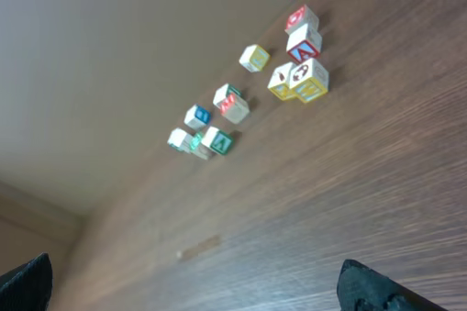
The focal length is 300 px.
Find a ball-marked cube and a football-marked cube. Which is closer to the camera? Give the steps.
Ball-marked cube: pixel (278, 86), depth ≈ 35.4 cm
Football-marked cube: pixel (309, 76), depth ≈ 30.8 cm
Comparison: 30.8 < 35.4
Closer to the camera: football-marked cube
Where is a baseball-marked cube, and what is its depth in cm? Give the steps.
Location: (254, 59)
Edges: (247, 69), (261, 48)
Apparent size = sqrt((261 - 247)^2 + (69 - 48)^2) = 25 px
Physical size ≈ 3.8 cm
Distance from the camera = focal length * physical size / apparent size = 300 * 3.8 / 25 = 45.6 cm
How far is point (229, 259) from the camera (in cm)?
31.8
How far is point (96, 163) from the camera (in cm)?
87.3
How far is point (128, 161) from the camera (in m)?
0.85
